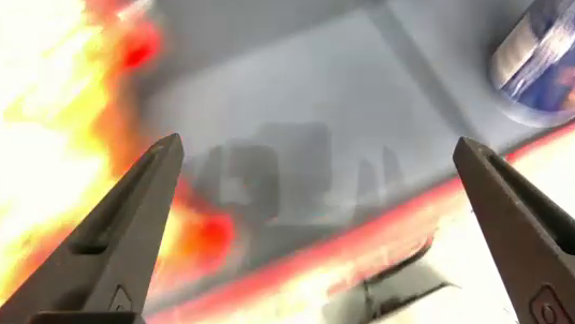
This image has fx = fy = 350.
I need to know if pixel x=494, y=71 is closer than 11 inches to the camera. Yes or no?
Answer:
Yes
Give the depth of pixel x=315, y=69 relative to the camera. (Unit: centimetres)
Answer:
About 24.7 centimetres
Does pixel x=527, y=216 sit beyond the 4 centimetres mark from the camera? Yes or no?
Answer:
Yes
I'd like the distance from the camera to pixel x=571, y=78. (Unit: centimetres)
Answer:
About 18.7 centimetres
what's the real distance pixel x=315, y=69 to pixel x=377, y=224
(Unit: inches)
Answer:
About 4.5 inches
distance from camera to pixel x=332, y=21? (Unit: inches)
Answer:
About 10.3 inches
